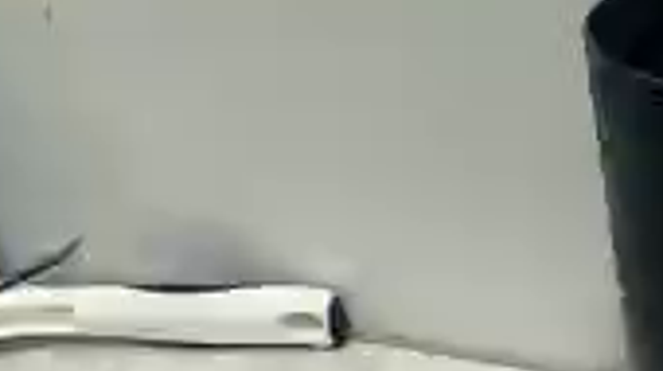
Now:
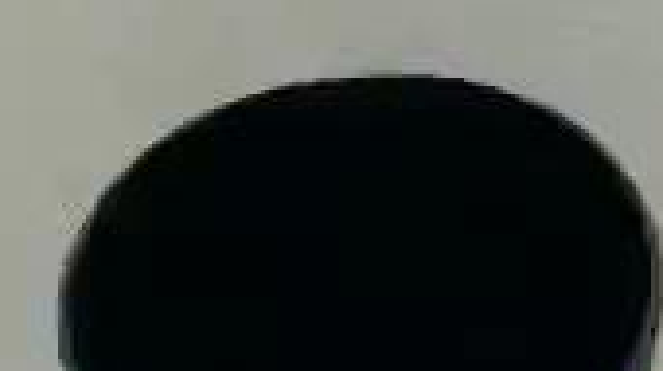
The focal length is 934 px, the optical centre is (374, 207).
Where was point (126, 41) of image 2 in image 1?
out of view
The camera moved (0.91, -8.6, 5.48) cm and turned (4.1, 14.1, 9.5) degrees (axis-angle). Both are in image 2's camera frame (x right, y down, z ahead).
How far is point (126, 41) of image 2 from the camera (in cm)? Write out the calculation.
Same point in image 1: out of view, so can't triangulate
Depth: about 19.9 cm
